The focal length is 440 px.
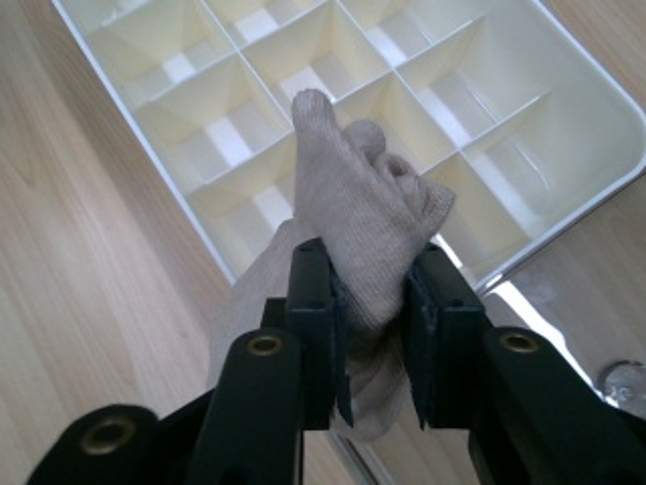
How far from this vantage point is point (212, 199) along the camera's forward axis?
23.9 centimetres

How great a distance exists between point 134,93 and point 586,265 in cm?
30.3

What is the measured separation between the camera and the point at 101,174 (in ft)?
0.911

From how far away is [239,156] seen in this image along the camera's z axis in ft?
0.906

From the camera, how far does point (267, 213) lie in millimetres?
268

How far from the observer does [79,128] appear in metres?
0.285

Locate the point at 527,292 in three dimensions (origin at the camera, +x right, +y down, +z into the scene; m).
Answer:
(0.121, 0.029, 0.258)

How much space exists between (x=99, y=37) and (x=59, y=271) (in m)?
0.138

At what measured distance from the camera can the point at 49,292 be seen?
0.261 m

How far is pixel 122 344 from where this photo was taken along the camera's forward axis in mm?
254

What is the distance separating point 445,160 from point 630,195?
13.8 cm

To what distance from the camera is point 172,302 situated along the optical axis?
259 millimetres

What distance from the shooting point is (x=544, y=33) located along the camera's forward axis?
22.7 cm

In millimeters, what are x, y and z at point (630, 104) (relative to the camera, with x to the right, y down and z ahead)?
(146, -65, 205)

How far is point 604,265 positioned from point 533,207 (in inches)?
2.15

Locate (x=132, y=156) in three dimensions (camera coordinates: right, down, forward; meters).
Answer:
(-0.122, -0.055, 0.280)

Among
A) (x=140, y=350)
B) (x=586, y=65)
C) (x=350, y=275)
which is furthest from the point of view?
(x=140, y=350)

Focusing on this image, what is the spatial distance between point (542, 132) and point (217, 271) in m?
0.209

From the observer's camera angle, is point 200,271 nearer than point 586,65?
No

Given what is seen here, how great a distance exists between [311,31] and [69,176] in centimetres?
17.7

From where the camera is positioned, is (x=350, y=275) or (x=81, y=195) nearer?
(x=350, y=275)

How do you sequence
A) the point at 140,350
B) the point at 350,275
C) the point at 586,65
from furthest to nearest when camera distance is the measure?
the point at 140,350, the point at 586,65, the point at 350,275

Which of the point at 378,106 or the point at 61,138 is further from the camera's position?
the point at 61,138
